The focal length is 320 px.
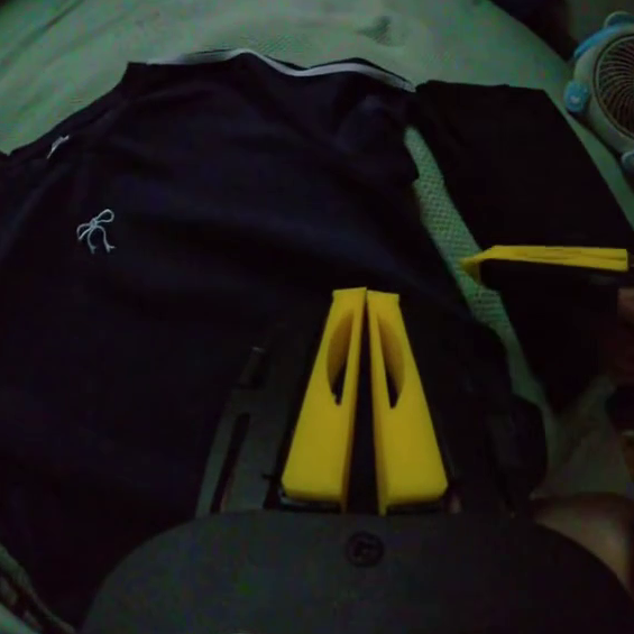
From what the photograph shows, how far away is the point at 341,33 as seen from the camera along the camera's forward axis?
478 millimetres

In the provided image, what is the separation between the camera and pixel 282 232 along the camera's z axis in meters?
0.325

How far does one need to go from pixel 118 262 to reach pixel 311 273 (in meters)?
0.217

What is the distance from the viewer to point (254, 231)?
327 millimetres

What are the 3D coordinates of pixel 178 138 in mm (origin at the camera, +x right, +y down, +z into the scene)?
(-190, -230, 361)

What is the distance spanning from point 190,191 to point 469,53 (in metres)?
0.721

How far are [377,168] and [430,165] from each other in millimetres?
104

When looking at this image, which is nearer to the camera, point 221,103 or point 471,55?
point 221,103

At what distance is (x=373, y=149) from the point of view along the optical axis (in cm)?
36.9

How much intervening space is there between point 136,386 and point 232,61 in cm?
46.6

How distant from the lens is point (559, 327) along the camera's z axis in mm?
357

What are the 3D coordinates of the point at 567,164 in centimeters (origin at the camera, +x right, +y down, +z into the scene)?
(45.8, -29.1, 42.5)

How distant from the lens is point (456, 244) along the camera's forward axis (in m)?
0.389

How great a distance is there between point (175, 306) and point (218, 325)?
0.051m

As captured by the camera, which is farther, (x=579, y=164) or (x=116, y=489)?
(x=579, y=164)

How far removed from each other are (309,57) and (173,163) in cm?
32.0

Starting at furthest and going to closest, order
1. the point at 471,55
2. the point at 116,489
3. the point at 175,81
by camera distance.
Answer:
the point at 471,55 > the point at 175,81 > the point at 116,489

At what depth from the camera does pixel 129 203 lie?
333 millimetres

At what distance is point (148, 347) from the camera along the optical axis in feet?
1.012

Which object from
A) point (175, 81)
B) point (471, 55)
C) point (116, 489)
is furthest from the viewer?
point (471, 55)

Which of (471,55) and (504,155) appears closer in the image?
(504,155)

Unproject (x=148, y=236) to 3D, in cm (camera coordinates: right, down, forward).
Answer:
(-19.2, -8.8, 32.7)

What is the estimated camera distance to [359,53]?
468mm
